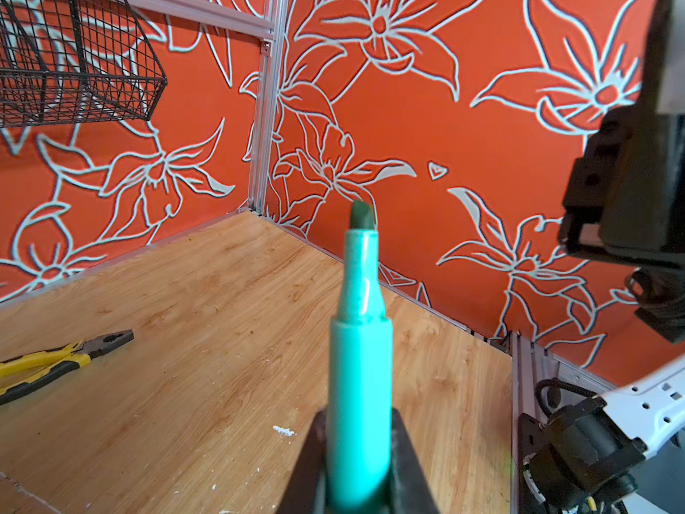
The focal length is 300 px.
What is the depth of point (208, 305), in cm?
52.3
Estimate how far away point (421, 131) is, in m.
0.623
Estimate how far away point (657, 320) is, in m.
0.210
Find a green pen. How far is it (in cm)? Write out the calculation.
Pixel: (360, 350)
Endpoints: (329, 368), (392, 367)
Apparent size = sqrt((392 - 329)^2 + (368 - 367)^2) = 63 px
Real size ≈ 1.5 cm
Depth = focal length * real size / apparent size = 300 * 1.5 / 63 = 7.1 cm
